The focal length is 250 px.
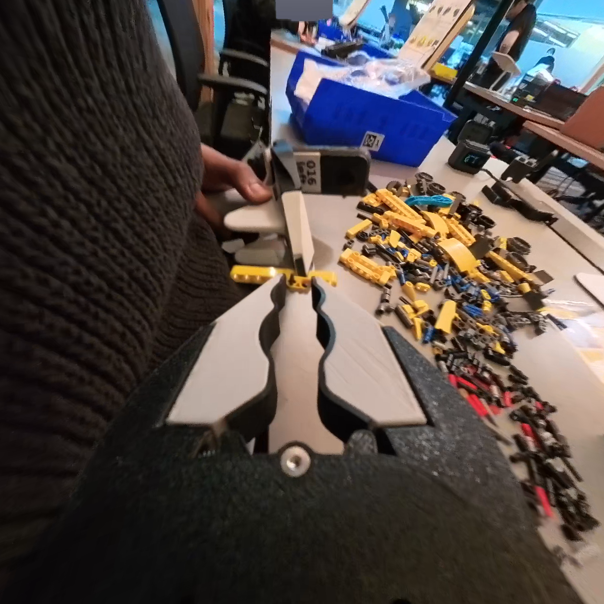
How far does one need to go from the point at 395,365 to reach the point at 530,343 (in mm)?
294

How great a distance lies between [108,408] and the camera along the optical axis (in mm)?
94

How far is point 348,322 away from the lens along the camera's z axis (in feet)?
0.320

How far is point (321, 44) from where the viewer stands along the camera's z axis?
1868 mm

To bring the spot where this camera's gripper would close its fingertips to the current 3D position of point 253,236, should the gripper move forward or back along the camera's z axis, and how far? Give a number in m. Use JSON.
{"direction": "forward", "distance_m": 0.084}

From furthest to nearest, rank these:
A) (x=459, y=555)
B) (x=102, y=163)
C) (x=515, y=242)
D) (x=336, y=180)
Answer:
(x=515, y=242)
(x=336, y=180)
(x=102, y=163)
(x=459, y=555)

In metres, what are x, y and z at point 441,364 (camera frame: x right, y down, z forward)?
(0.121, 0.054, 0.220)

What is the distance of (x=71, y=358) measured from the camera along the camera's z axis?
8.1cm

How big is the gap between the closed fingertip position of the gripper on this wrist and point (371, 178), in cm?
39.3

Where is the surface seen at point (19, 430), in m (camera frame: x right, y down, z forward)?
(-0.076, 0.034, 0.068)

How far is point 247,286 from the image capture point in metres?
0.187

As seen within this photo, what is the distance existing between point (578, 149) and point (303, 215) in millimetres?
2248

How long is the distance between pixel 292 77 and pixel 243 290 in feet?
1.948

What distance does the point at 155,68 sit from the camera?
4.43 inches

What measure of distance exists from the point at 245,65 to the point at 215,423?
1.723 meters

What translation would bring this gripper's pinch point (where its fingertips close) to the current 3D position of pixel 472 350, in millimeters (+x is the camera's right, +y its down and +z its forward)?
(165, 62, 92)

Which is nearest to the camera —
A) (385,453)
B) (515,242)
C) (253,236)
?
(385,453)

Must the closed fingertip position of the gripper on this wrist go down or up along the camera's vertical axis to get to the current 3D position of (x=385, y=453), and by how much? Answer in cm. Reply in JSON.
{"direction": "down", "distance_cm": 5.2}

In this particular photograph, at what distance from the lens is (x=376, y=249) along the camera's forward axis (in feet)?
1.010

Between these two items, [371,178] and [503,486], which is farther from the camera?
[371,178]

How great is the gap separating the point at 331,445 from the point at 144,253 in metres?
0.152

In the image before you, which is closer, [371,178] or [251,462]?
[251,462]

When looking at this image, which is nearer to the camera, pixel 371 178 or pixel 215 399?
pixel 215 399

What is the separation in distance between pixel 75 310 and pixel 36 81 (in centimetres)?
6.5

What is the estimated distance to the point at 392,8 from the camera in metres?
4.520

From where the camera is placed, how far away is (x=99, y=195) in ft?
0.298

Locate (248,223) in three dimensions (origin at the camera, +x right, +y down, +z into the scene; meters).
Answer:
(-0.038, -0.056, 0.180)
